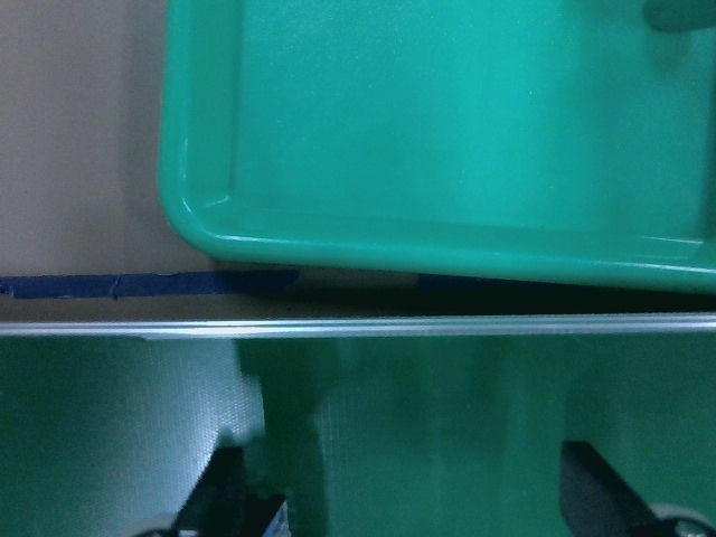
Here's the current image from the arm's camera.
**Question:** What is the two-direction offset between the gripper axis and the green tray near 510,139?
**Answer:** right 50 millimetres / up 104 millimetres

**Question:** How much reach is still needed along the approach axis to get level with the green tray near 510,139?
**Answer:** 68 millimetres

